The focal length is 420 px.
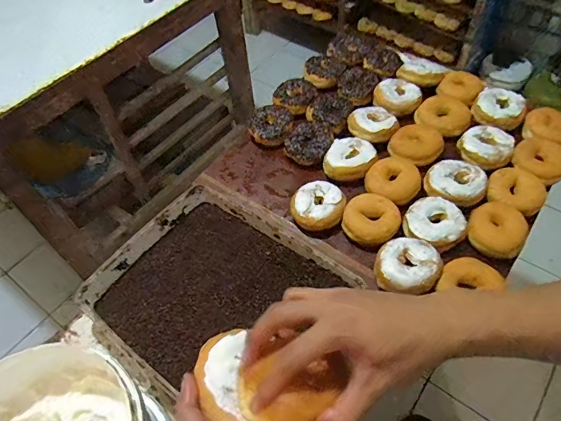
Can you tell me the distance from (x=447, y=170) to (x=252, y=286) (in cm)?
41.5

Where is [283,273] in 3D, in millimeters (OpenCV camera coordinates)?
(5, 102, 687)

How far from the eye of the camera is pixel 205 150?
6.182 ft

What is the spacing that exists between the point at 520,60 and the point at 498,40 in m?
0.18

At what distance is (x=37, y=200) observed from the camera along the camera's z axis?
4.618 feet

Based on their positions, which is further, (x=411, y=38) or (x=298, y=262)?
(x=411, y=38)

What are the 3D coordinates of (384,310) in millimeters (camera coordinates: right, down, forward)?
(79, 76, 320)

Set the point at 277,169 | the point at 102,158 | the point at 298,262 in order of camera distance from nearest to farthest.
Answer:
1. the point at 298,262
2. the point at 277,169
3. the point at 102,158

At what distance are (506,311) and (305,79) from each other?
0.77m

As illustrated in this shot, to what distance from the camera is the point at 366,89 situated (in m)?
0.94

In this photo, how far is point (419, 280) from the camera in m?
0.65

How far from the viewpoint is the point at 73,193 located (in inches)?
58.12

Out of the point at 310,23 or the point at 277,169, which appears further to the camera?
the point at 310,23

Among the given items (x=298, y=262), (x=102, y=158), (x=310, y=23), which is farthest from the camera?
(x=310, y=23)

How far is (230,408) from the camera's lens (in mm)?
327

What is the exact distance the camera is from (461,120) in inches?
34.57

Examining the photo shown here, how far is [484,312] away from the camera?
0.31 meters

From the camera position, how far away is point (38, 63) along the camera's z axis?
1.87 metres

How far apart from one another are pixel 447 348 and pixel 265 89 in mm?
2460

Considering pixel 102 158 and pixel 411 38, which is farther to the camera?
pixel 411 38

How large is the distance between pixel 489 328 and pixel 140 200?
1.51 m

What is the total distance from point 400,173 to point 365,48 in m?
0.42

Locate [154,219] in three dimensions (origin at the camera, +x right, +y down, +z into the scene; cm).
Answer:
(-21.8, 1.6, 73.0)
